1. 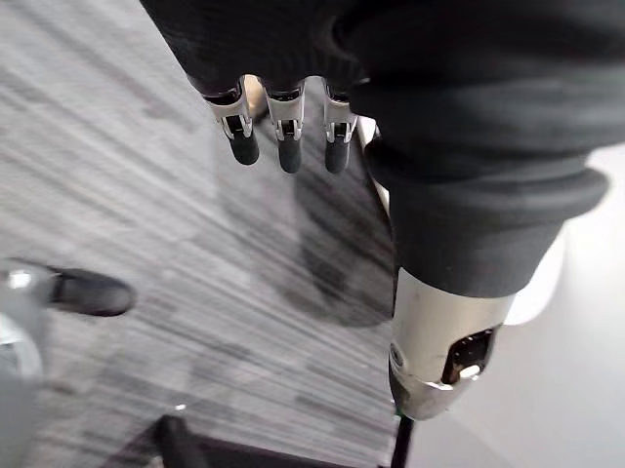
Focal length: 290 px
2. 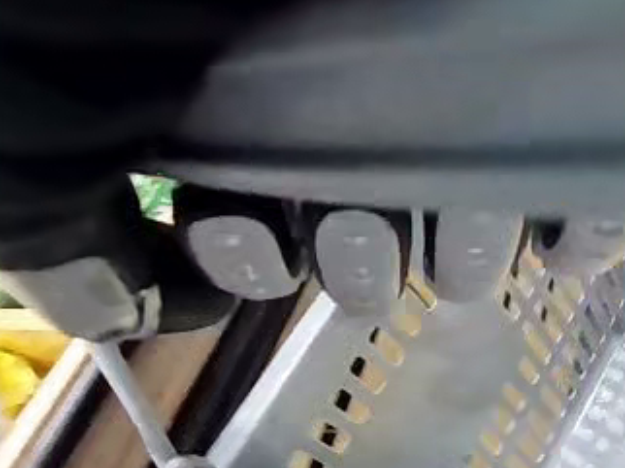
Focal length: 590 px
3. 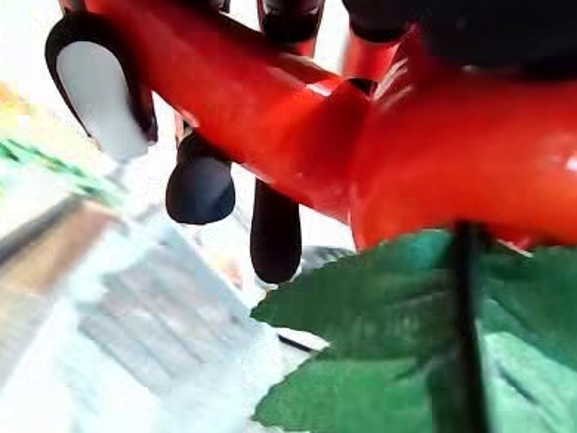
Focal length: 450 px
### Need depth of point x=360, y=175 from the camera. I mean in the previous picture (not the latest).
6.3 centimeters.

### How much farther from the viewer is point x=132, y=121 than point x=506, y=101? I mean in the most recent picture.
4.7 centimeters.

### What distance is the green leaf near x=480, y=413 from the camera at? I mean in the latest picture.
5.5 centimeters.

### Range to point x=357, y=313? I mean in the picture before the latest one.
10.4 centimeters.

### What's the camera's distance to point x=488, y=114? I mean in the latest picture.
7.3 centimeters.

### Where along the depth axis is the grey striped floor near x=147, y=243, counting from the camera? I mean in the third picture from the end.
55.6 centimeters.

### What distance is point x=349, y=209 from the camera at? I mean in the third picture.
9.6 centimeters.

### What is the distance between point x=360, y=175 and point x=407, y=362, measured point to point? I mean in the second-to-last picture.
14.6 centimeters.

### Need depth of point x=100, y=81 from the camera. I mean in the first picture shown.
51.1 centimeters.

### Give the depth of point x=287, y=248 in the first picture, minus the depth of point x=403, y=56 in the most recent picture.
58.3 centimeters.

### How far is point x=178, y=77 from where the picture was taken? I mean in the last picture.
10.6 centimeters.

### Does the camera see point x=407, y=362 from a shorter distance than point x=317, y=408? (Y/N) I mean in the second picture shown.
N.

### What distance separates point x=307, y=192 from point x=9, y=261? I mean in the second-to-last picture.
3.9 centimeters.

